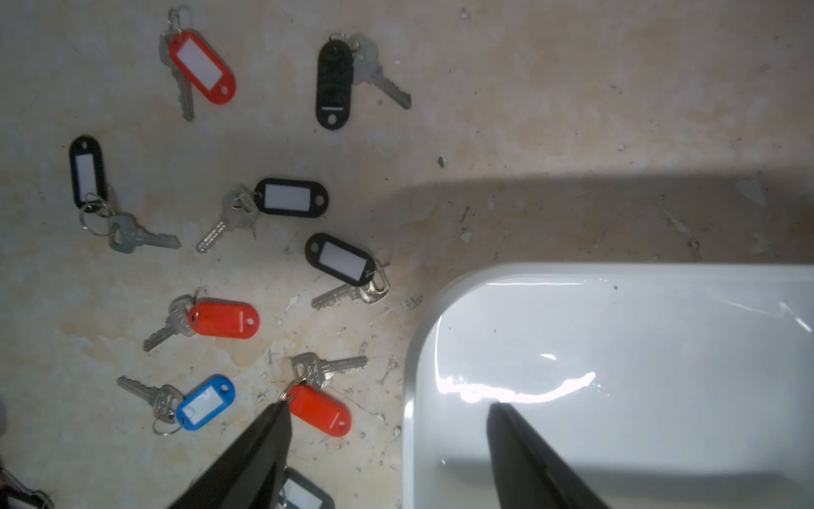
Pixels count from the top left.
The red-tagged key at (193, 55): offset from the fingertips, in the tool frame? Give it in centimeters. left by 13.3, then up by 11.3, then forward by 15.7
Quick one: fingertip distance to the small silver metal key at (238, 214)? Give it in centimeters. 16.1
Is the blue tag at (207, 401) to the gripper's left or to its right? left
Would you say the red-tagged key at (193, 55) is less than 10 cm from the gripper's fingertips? no
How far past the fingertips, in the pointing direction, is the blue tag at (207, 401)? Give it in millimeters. 73
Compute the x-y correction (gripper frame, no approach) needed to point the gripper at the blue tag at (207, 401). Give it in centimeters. left by 13.4, then down by 8.9
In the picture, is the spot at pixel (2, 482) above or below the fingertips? below
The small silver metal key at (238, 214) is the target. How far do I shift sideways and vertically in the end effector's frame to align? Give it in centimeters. left by 10.6, then up by 2.4
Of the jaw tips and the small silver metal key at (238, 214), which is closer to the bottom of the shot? the jaw tips
